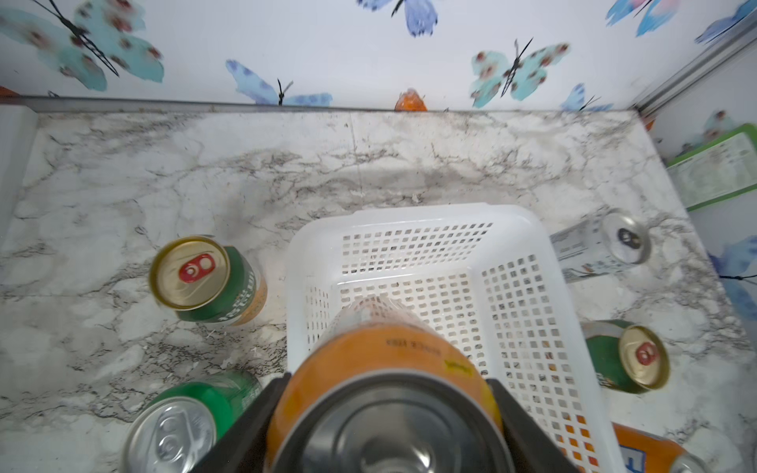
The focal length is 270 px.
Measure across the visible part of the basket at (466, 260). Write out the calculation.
Real size ≈ 28.6 cm
Opposite edges: (288, 249), (587, 351)
Size in the image = √((587 − 288)² + (351 − 249)²) = 316 px
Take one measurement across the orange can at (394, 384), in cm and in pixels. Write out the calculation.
Real size ≈ 5.3 cm
Opposite edges: (288, 385), (487, 384)
Size in the image = √((487 − 288)² + (385 − 384)²) = 199 px
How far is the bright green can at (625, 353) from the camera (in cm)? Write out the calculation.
Real size ≈ 7.3 cm
Opposite edges: (592, 362), (663, 345)
Size in the image = √((663 − 592)² + (362 − 345)²) = 73 px
Distance = focal length × real size ÷ size in the image = 270 × 7.3 ÷ 73 = 27.0 cm
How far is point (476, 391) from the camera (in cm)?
6.8
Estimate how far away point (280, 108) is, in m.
0.39
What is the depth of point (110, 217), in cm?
29.9
